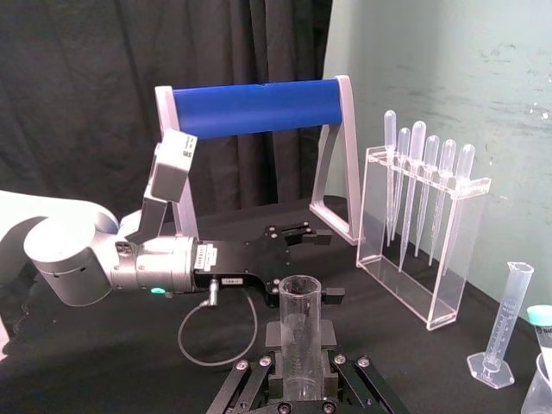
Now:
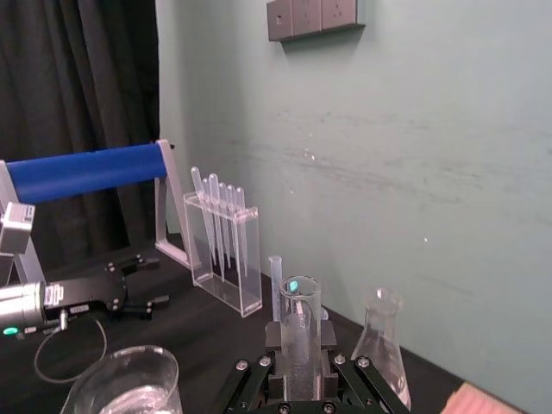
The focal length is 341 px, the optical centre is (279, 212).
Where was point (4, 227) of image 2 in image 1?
[158, 161]
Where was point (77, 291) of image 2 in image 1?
[231, 258]
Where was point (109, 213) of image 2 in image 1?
[262, 163]
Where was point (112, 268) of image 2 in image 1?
[274, 234]
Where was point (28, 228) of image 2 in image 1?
[186, 166]
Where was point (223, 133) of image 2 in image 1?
[400, 81]
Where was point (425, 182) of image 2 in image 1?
out of view
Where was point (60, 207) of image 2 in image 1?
[216, 152]
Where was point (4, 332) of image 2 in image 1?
[152, 291]
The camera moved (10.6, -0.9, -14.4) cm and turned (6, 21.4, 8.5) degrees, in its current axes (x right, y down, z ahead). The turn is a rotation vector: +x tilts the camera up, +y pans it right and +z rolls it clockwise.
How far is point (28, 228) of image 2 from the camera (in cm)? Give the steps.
In image 1: (186, 166)
Lens distortion: small
With the camera's turn undone = (186, 166) rotated by (-6, -21.4, -8.5) degrees = (22, 224)
Disparity in x = 22 - 28 = -6 px, too small to triangulate
Depth ~ 34.1 cm
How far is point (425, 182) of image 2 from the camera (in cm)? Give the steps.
In image 1: out of view, so can't triangulate
Depth ~ 67.2 cm
